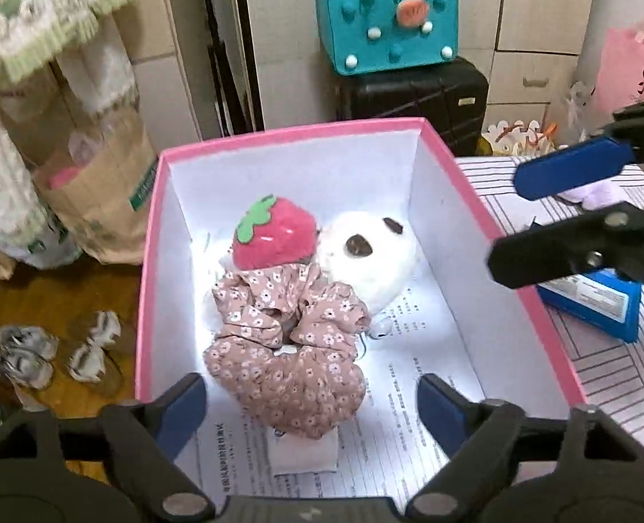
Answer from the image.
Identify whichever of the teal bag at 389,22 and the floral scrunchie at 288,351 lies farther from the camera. teal bag
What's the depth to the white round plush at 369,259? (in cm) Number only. 28.0
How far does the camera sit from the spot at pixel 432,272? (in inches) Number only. 13.6
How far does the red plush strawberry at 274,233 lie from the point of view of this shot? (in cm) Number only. 27.8
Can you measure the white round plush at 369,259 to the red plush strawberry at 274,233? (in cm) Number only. 6.4
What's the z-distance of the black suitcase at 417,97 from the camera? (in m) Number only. 0.875
